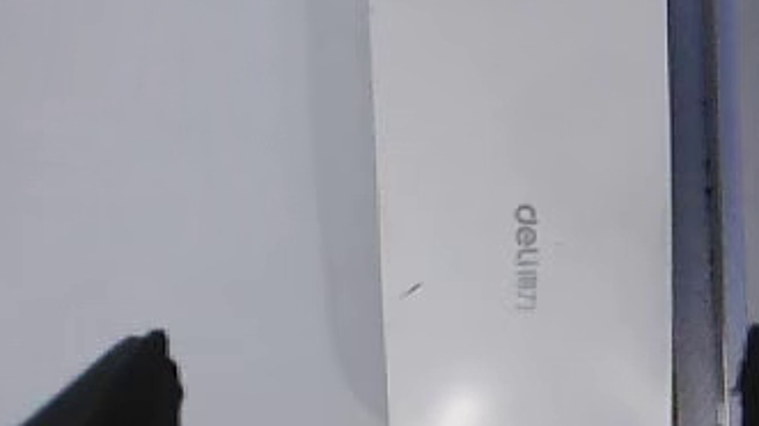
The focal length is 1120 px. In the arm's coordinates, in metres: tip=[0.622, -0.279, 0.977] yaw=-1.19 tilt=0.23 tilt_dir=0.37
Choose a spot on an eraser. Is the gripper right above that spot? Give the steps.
Eraser: pixel (521, 234)
Spot straight below the gripper: (445, 178)
Gap right in the picture ≈ 0.016 m
Gap up in the picture ≈ -0.012 m
Picture right, in the arm's axes = (cos(yaw), sin(yaw)) = (cos(-1.19), sin(-1.19)) = (0.372, -0.928)
Picture up, in the arm's axes = (-sin(yaw), cos(yaw)) = (0.928, 0.372)
Move = gap right · picture right + gap up · picture up = 0.016 · (0.372, -0.928) + (-0.012) · (0.928, 0.372) = (-0.005, -0.019) m
New position = tip + move = (0.622, -0.279) + (-0.005, -0.019) = (0.617, -0.298) m
Distance to move = √((-0.005)² + (-0.019)²) = 0.01965 m
Lined up (within 0.02 m)? 0.01965 < 0.02, so yes
